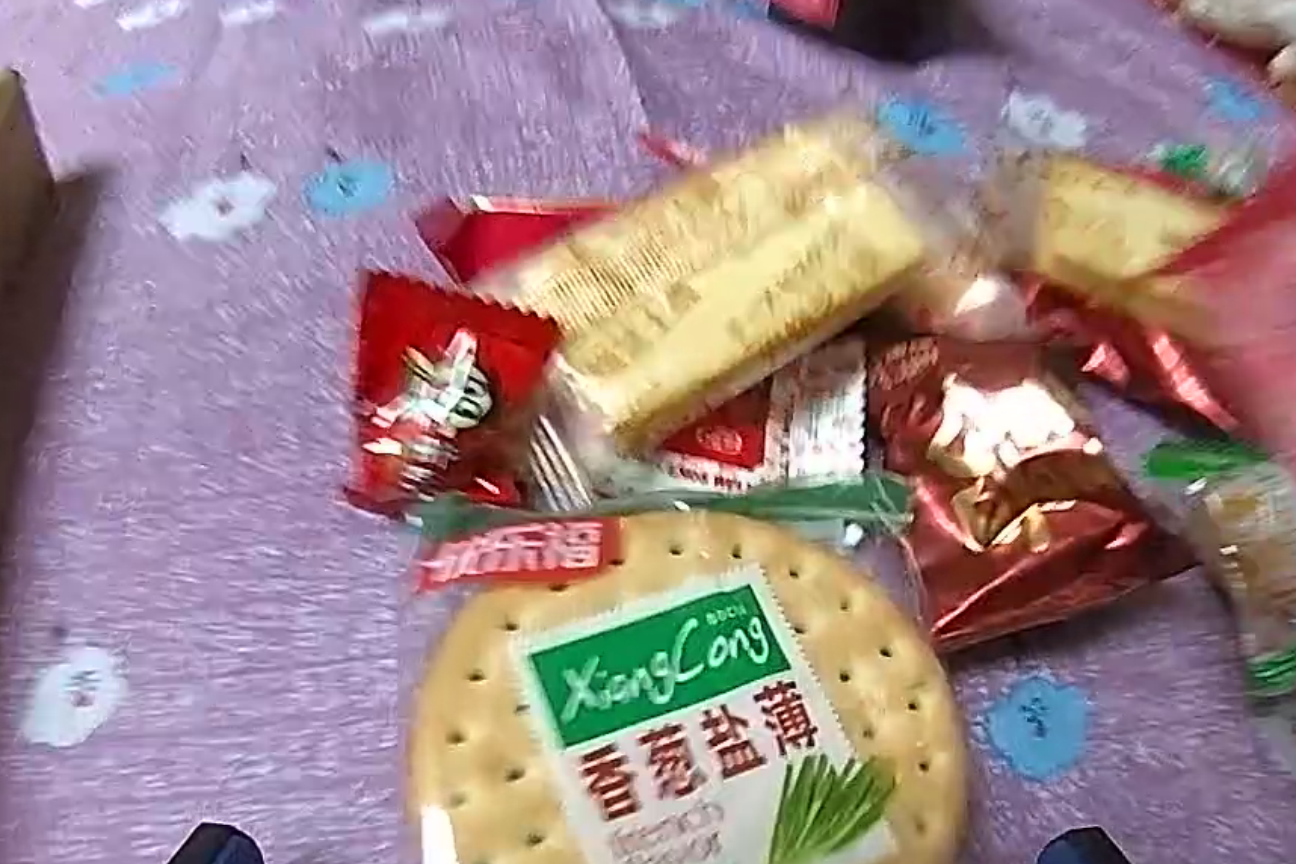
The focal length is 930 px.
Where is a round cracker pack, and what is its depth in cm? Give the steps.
Location: (692, 763)
Endpoints: (408, 776), (965, 776)
Size in pixels = 965 - 408 = 557 px
Real size ~ 7.5 cm
Depth = focal length * real size / size in pixels = 930 * 7.5 / 557 = 12.5 cm
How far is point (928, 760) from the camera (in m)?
0.119
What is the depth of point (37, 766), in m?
0.123
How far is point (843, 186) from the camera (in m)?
0.153
